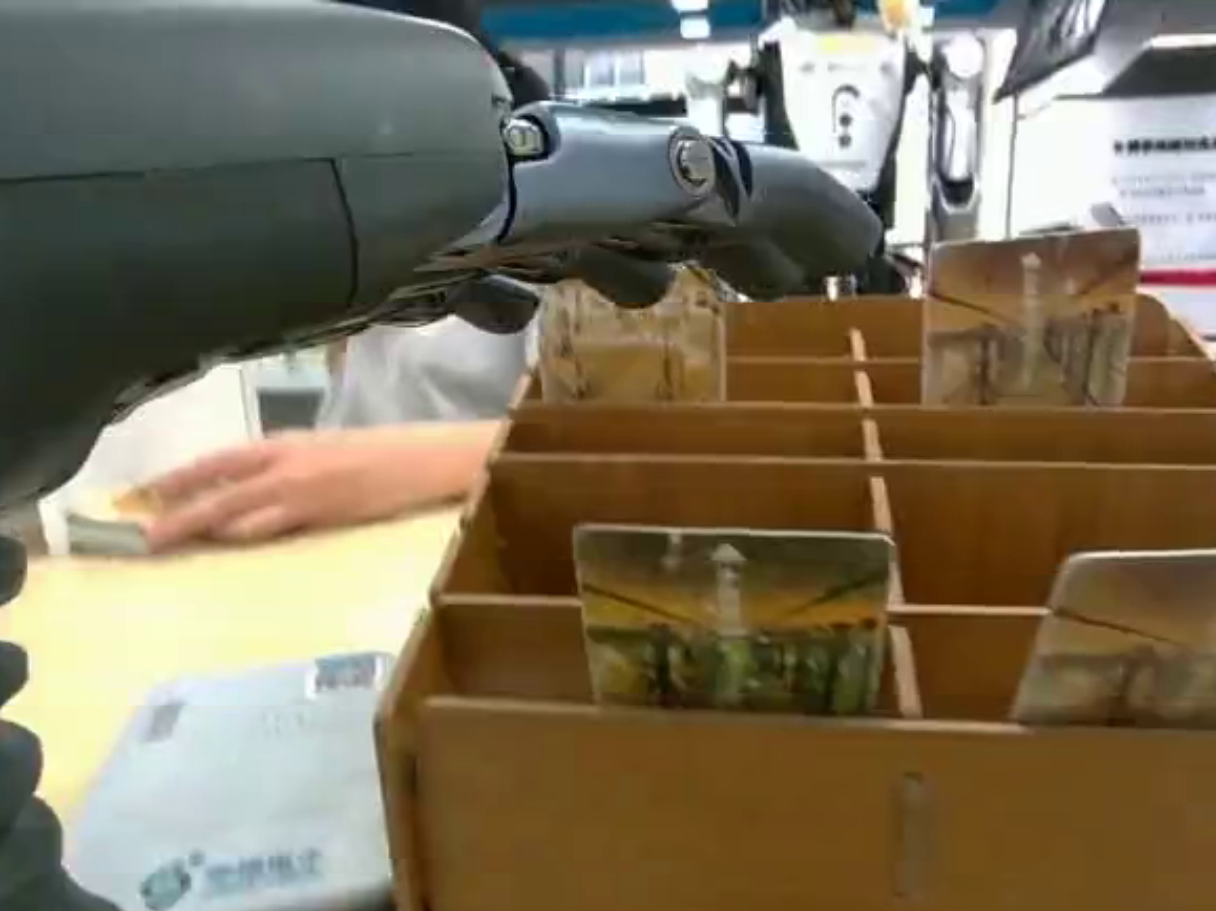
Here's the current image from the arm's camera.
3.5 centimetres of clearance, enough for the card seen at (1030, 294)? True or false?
false
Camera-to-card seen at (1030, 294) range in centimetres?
23.1 centimetres
